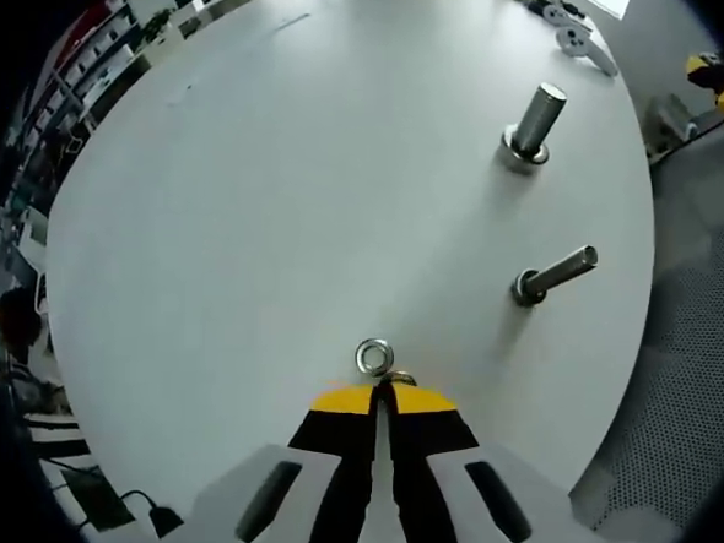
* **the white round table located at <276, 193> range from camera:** 0.164 meters
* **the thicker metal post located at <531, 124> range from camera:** 0.113 meters
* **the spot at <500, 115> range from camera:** 0.165 meters
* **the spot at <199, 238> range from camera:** 0.163 meters
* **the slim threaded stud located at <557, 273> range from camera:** 0.091 meters
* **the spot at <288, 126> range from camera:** 0.182 meters
